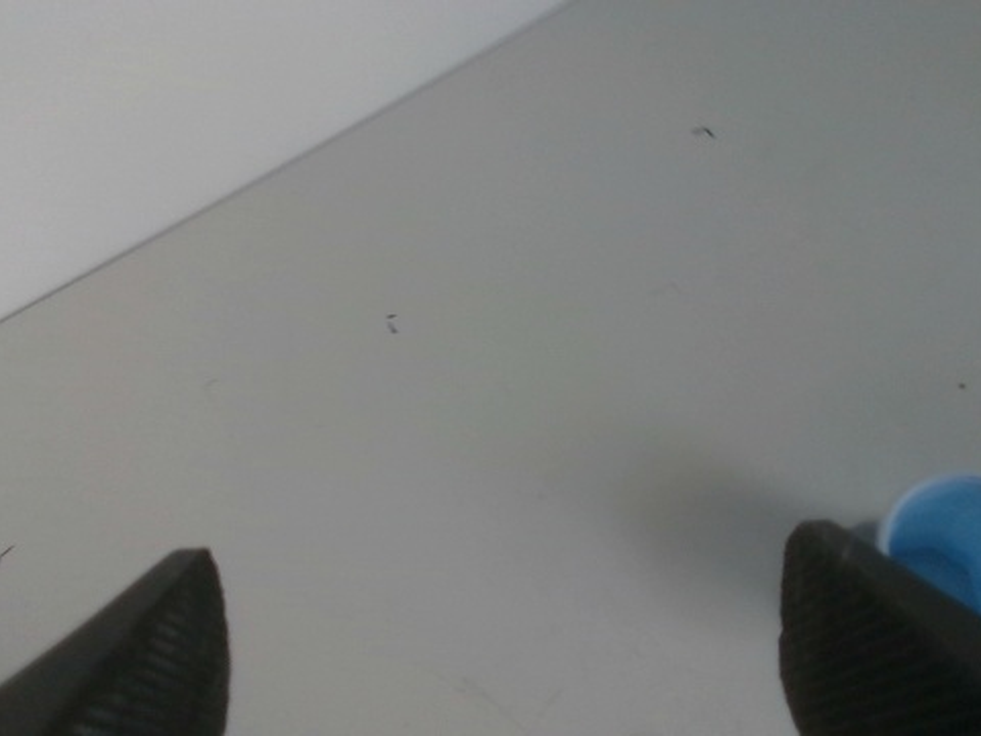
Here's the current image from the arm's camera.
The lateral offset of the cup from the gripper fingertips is 20.7cm to the right.
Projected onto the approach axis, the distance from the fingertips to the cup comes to 24.9cm.
